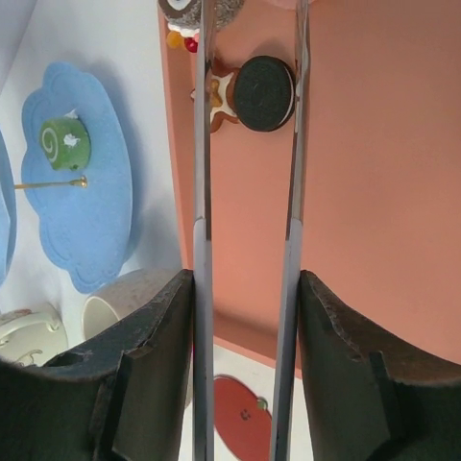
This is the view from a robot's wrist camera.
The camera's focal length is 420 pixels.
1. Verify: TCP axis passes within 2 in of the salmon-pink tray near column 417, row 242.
no
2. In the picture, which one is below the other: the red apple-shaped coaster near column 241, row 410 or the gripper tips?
the red apple-shaped coaster near column 241, row 410
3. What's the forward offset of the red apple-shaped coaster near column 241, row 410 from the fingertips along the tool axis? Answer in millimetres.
27 mm
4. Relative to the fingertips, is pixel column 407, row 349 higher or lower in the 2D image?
lower
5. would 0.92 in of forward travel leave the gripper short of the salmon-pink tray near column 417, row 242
yes
